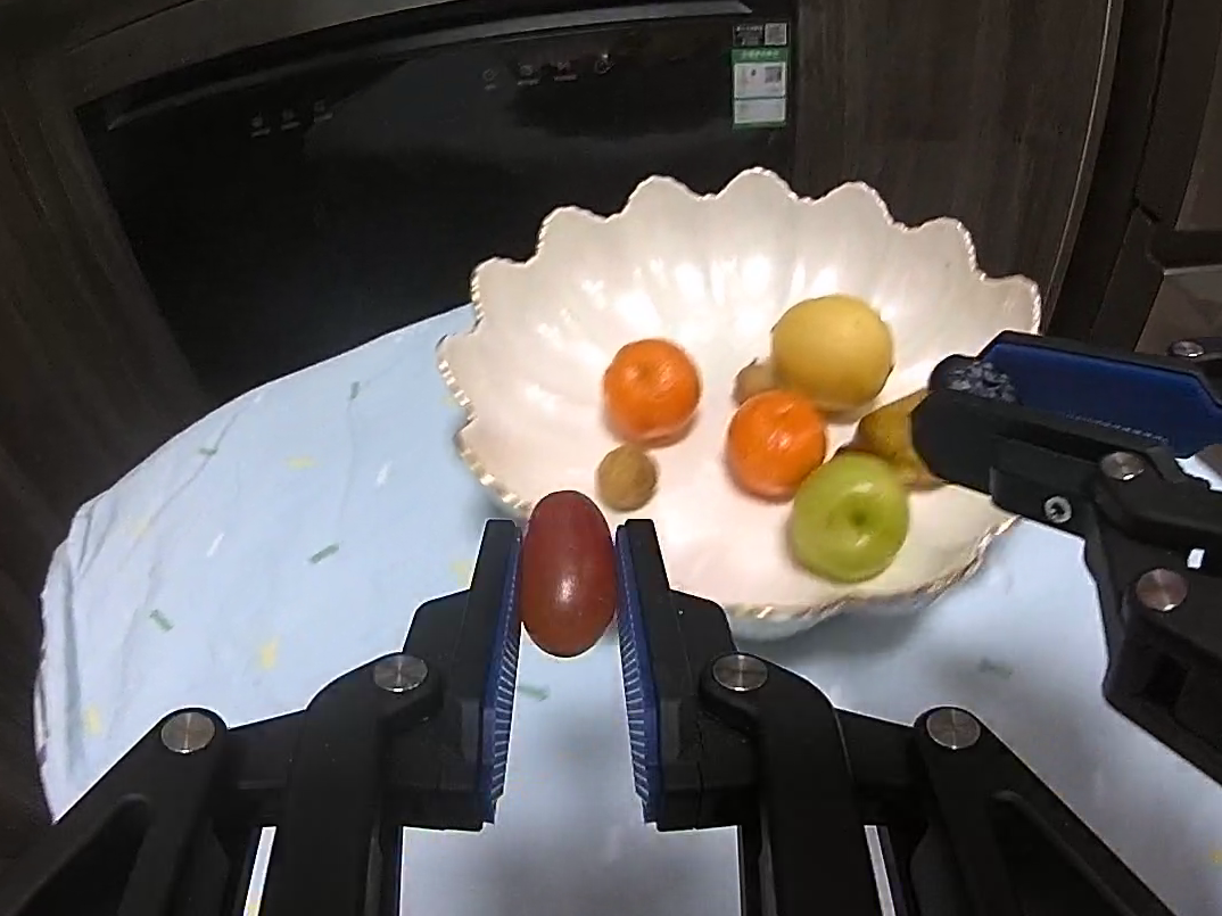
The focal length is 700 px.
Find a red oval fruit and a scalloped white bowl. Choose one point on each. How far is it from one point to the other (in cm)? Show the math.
Red oval fruit: at (568, 588), depth ≈ 11.2 cm
Scalloped white bowl: at (577, 285), depth ≈ 37.8 cm
Difference in the image plane ≈ 8.0 cm
Depth difference = 37.8 - 11.2 = 26.6 cm
Distance = sqrt(difference in the image plane^2 + depth difference^2) = sqrt(8.0^2 + 26.6^2) = 27.8 cm
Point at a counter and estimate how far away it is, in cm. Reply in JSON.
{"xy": [258, 546], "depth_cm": 31.0}
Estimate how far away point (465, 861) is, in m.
0.197
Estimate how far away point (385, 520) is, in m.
0.320
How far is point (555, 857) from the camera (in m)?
0.197
